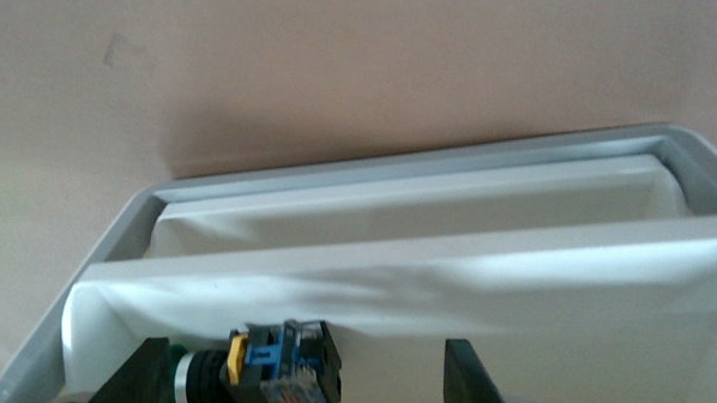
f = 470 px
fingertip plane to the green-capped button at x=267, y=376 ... 2.0 cm
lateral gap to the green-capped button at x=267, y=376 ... 1.7 cm left
